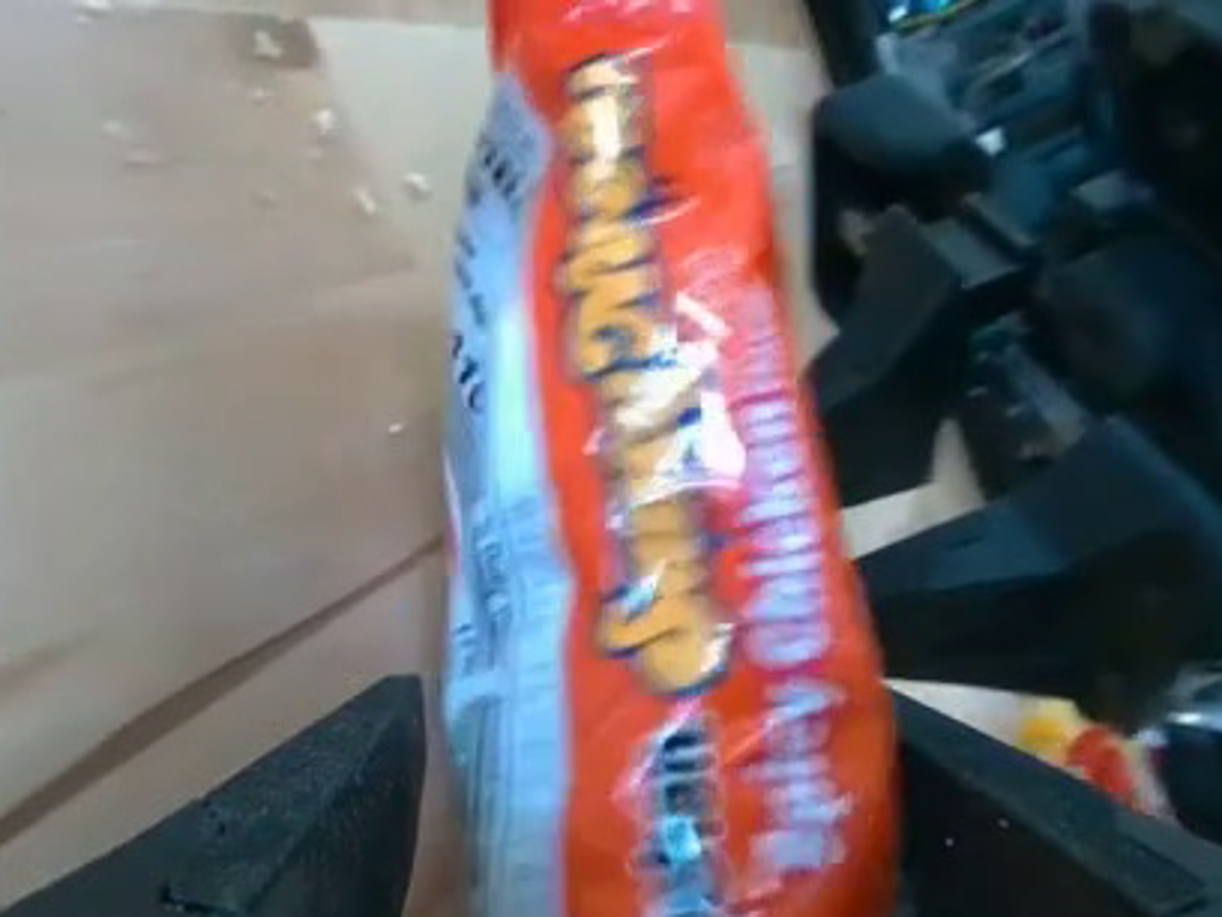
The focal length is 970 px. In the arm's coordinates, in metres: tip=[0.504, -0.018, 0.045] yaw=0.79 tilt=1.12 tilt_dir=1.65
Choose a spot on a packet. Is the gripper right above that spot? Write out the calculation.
Packet: at (669, 570)
Where the gripper would land: (358, 763)
Error right in the picture ~ -0.023 m, ignoring height (the point only appears right of the landing spot because of the viewpoint)
Error up in the picture ~ 0.006 m
Picture right, in the arm's axes = (cos(yaw), sin(yaw)) = (cos(0.79), sin(0.79)) = (0.704, 0.710)
Picture up, in the arm's axes = (-sin(yaw), cos(yaw)) = (-0.710, 0.704)
Move = error right * picture right + error up * picture up = -0.023 * (0.704, 0.710) + 0.006 * (-0.710, 0.704) = (-0.020, -0.012) m
Target = tip + move = (0.504, -0.018) + (-0.020, -0.012) = (0.484, -0.030) m
Length of the move = sqrt((-0.020)**2 + (-0.012)**2) = 0.023 m
Lined up (within 0.02 m)? 0.023 >= 0.02, so no
